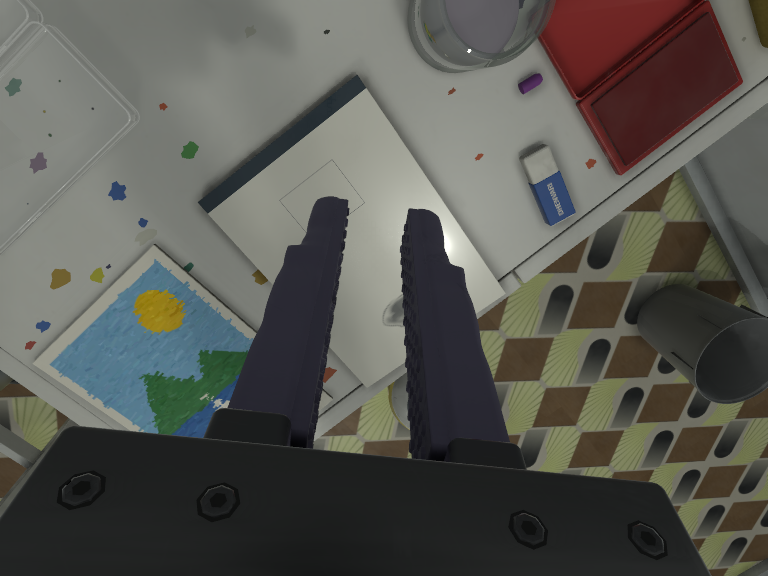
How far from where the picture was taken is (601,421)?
151.8 centimetres

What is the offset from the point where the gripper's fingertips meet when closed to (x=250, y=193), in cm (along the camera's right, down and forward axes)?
(-9.6, -4.8, 18.5)

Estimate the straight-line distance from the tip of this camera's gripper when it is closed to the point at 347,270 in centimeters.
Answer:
21.7

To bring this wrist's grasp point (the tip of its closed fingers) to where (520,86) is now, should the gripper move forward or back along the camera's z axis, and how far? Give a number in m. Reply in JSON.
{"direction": "forward", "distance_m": 0.179}

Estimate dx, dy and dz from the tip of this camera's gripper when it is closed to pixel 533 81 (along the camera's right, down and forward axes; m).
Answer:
(0.111, -0.127, 0.176)

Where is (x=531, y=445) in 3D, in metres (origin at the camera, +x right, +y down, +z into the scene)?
(0.474, 0.506, 1.525)

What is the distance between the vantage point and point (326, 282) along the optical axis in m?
0.116

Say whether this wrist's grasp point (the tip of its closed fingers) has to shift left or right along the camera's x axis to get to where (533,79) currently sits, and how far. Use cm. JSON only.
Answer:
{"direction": "right", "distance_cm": 11.1}

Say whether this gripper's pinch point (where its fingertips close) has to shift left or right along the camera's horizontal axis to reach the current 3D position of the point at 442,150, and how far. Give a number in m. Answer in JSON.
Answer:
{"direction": "right", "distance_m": 0.048}

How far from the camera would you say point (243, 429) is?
7.3 centimetres

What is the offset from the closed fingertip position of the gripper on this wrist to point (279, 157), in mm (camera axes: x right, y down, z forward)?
(-73, -73, 177)

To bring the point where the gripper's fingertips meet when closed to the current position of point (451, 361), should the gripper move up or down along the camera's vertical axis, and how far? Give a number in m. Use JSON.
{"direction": "down", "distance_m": 0.037}

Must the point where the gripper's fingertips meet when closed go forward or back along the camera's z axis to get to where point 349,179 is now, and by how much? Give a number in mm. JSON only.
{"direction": "forward", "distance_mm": 188}

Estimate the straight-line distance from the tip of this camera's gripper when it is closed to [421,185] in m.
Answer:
0.206

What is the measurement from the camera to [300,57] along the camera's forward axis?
330 mm

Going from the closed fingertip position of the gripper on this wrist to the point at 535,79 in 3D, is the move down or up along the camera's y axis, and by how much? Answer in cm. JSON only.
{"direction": "up", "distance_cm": 12.9}

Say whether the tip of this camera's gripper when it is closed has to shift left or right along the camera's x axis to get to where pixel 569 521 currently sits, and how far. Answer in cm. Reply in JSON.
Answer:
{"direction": "right", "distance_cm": 2.6}

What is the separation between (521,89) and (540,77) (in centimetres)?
1.5
